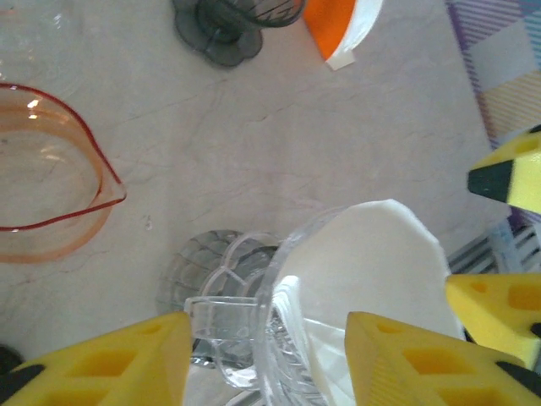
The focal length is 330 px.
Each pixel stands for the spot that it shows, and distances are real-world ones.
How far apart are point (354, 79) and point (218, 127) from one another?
21.2 centimetres

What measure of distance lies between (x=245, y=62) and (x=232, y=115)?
63 millimetres

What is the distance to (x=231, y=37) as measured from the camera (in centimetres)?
32.5

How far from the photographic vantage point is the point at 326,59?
0.399m

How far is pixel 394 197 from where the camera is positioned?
0.429m

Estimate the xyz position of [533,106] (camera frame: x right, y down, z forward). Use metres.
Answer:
(0.464, -0.168, 0.569)

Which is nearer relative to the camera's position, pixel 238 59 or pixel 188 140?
pixel 188 140

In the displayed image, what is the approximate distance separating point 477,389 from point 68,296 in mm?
255

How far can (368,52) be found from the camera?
0.449m

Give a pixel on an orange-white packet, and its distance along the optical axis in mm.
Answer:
[337, 21], 360 mm

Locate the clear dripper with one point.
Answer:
(223, 326)

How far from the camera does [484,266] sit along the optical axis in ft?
1.670

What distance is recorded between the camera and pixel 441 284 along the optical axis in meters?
0.152

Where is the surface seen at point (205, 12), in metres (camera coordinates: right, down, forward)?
(-0.054, -0.174, 0.299)

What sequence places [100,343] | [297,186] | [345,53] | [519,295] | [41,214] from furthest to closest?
[345,53] > [297,186] > [41,214] > [519,295] > [100,343]

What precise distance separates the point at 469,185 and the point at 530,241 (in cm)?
56.4

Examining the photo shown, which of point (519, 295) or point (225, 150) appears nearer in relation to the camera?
point (519, 295)

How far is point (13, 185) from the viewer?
230 millimetres

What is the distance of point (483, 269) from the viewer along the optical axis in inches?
19.90
